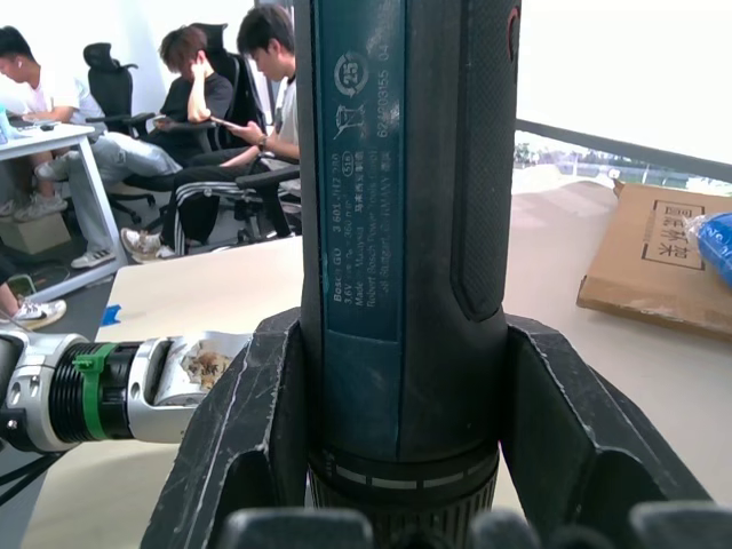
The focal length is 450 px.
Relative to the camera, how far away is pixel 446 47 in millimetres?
61

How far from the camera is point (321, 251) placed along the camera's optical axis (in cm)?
7.1

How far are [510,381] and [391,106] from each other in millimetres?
51

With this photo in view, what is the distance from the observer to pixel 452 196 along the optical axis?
0.065 metres

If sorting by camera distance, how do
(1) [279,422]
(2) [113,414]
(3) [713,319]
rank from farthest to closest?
(3) [713,319] > (2) [113,414] > (1) [279,422]

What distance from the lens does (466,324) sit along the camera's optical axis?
0.071 metres

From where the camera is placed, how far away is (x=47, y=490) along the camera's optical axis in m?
0.318

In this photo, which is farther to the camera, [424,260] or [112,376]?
[112,376]

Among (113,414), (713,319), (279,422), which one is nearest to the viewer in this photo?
(279,422)

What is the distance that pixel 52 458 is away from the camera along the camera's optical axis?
0.285 m

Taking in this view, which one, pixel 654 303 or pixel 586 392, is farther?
pixel 654 303

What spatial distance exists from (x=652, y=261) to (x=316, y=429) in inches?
21.91

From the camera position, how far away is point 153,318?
0.524 meters

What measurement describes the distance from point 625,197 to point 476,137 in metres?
0.751

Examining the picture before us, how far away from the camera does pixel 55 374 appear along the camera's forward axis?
0.832ft

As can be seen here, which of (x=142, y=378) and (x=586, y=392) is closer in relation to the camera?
(x=586, y=392)

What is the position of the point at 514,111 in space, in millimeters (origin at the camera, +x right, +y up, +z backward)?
(23, 24, -69)

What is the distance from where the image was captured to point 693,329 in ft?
1.407

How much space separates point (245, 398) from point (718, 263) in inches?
20.12

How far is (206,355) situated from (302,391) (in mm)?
215

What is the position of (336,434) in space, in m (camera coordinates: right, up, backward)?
(-0.005, -0.029, -0.078)

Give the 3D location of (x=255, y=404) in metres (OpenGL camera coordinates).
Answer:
(-0.015, -0.019, -0.062)

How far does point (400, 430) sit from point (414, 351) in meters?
0.014
